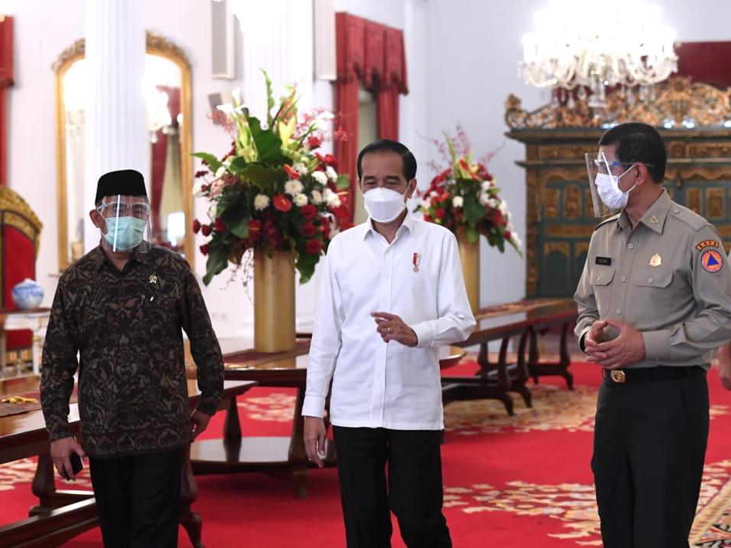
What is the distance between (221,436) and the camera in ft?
24.6

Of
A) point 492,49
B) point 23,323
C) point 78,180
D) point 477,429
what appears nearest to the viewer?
point 477,429

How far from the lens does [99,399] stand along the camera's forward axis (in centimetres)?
310

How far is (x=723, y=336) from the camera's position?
2.94 metres

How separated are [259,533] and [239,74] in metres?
8.22

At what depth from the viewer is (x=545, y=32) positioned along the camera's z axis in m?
12.5

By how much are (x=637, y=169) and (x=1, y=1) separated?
37.8 ft

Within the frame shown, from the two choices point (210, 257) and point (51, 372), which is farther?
point (210, 257)

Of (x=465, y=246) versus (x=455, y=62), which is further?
(x=455, y=62)

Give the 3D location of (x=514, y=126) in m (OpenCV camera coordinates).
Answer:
(1.87, -1.85, 14.46)

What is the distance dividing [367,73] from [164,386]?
10.8 m

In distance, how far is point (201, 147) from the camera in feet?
41.4

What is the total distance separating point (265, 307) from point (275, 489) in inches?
36.2

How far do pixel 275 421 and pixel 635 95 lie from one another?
308 inches

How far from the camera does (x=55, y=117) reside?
41.9 feet

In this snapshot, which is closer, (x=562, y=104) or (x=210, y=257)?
(x=210, y=257)

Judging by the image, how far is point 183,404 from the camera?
10.5 feet

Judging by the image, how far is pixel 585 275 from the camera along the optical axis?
3337 mm

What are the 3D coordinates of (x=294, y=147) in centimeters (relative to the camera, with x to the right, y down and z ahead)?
(-35, -63, 575)

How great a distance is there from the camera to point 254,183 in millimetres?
5634

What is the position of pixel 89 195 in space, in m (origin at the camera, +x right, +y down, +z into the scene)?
(-1.88, -0.53, 7.86)

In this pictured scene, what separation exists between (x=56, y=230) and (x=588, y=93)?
22.9 feet

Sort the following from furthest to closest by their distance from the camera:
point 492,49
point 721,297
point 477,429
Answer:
point 492,49 > point 477,429 > point 721,297
